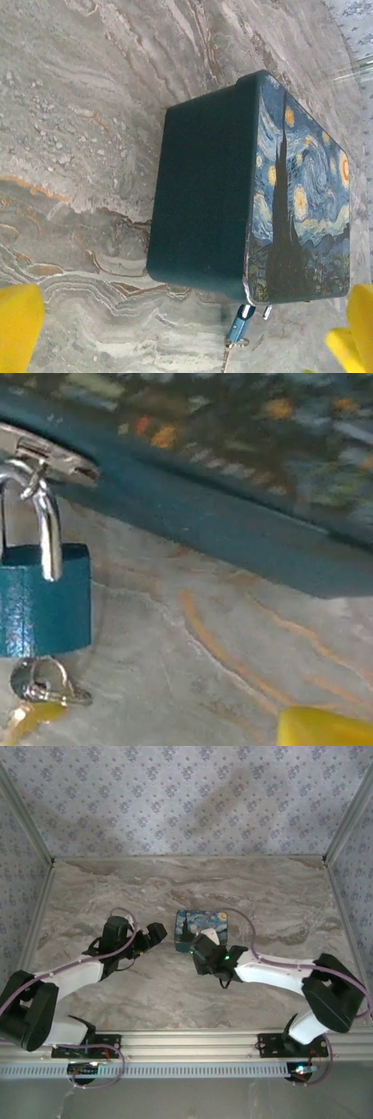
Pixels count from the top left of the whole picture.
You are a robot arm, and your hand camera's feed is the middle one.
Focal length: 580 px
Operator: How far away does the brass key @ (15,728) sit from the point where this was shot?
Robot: 14.7 centimeters from the camera.
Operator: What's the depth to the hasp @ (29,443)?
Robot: I'd estimate 9.3 centimeters.
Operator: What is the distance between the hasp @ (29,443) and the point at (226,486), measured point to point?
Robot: Straight line: 3.3 centimeters.
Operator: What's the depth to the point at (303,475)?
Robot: I'd say 8.5 centimeters.
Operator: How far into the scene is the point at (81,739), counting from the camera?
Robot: About 14.9 centimeters from the camera.
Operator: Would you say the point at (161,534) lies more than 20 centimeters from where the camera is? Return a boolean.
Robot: False
